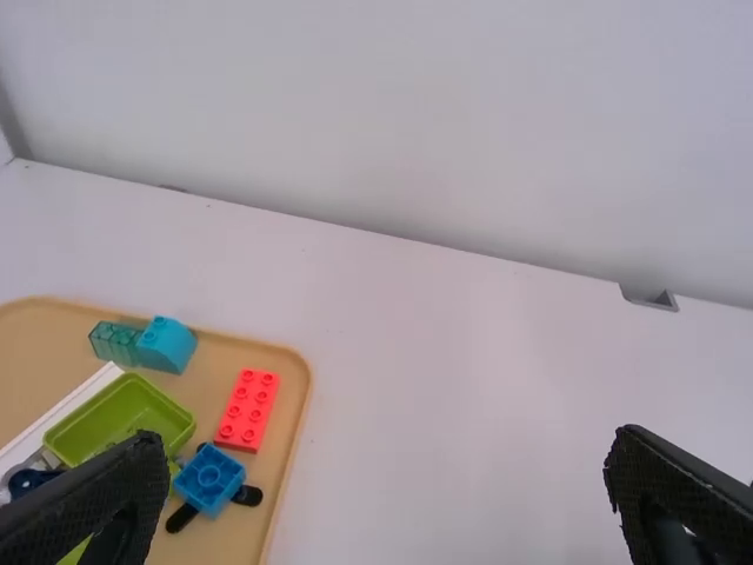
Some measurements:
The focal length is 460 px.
The span of the red brick at (250, 410) along its longest direction is 63 mm.
Edge to edge, the red brick at (250, 410) spans 32 mm.
Of the red brick at (250, 410) and the blue brick at (210, 477), the more distant from the viewpoint is the red brick.
